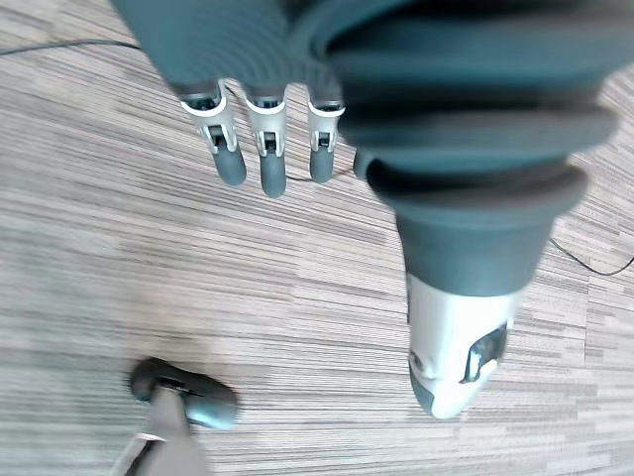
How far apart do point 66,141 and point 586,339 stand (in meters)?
1.373

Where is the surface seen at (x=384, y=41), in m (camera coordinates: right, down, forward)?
(0.010, -0.034, 0.051)

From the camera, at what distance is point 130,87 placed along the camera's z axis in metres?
0.514

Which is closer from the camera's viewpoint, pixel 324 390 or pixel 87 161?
pixel 87 161

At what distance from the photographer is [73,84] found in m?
0.487

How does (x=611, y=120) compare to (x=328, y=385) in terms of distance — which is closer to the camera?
(x=611, y=120)

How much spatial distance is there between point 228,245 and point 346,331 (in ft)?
1.030

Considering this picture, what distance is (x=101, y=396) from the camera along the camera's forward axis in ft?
1.659

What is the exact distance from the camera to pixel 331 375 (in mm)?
652

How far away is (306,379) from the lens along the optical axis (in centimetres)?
63.3

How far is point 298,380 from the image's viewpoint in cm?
62.8

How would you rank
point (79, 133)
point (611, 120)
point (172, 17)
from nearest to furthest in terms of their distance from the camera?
point (172, 17) < point (611, 120) < point (79, 133)

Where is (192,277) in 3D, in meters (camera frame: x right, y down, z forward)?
(-0.241, 0.058, 0.551)

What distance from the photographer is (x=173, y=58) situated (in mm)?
61

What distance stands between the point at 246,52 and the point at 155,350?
59.6 centimetres

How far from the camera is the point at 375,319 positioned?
68.6 cm

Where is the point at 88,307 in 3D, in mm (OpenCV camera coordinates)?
(-392, 105, 501)

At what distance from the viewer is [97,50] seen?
50.0cm

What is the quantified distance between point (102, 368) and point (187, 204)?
1.022ft

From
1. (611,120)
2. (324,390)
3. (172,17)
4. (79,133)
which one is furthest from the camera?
(324,390)

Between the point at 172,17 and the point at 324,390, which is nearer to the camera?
the point at 172,17

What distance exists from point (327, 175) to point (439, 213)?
0.381 ft

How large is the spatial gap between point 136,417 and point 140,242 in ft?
1.007
